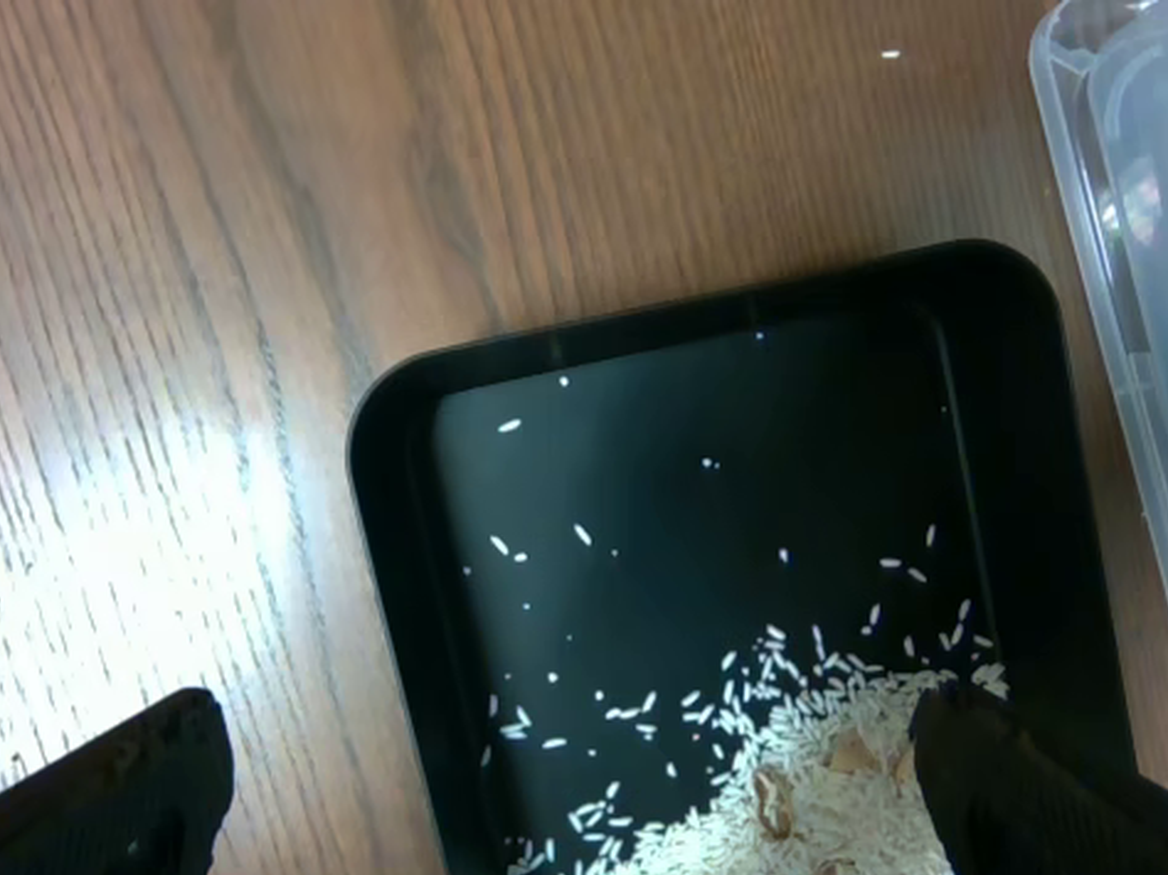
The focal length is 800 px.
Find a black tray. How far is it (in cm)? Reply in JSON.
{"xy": [866, 383], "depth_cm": 24.5}
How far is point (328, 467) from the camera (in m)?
0.237
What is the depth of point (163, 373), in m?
0.231
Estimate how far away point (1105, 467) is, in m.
0.257
